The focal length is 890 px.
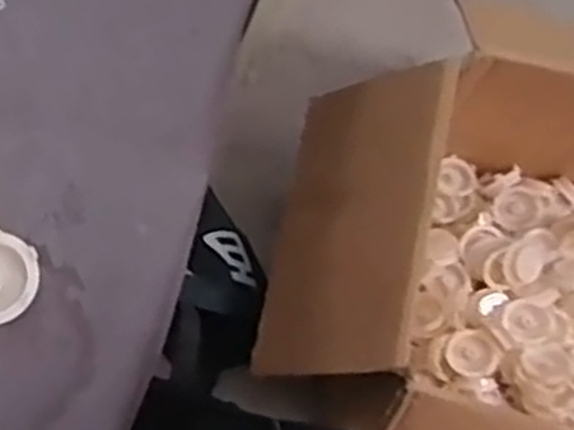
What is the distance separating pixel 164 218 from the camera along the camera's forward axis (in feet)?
1.676

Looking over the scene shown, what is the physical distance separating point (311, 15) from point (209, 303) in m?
0.681

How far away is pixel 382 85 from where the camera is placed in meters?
1.039

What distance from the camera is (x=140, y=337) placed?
49.2 centimetres

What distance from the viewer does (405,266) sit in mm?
892

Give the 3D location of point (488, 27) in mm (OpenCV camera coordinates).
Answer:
(230, -223, 1153)

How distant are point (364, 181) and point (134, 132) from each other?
0.488 metres

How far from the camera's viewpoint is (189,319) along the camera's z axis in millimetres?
946

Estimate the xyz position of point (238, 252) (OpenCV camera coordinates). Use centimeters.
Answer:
(-6.5, 4.8, 111.6)

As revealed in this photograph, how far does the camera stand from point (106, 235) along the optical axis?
1.645 feet

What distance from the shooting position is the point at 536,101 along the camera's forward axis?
1.127m

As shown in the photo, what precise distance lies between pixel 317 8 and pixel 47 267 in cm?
111.2

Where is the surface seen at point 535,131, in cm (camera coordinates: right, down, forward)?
(29.3, -10.0, 118.5)

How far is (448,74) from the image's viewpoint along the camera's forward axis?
38.91 inches

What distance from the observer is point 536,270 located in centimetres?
115.7
